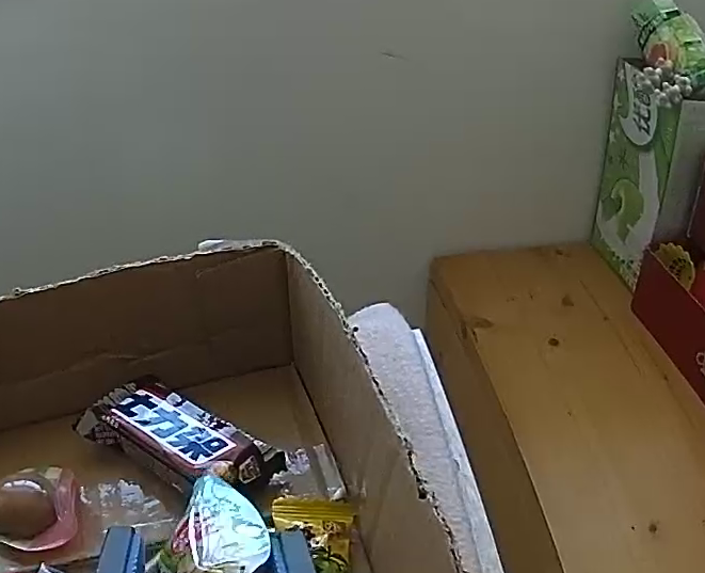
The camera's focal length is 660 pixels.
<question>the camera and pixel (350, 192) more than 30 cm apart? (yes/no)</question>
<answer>yes</answer>
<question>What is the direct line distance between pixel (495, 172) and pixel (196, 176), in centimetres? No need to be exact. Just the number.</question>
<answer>33</answer>
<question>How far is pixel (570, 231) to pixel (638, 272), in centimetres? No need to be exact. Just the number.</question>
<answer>12</answer>
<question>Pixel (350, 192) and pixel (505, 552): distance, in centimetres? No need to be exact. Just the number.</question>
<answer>40</answer>
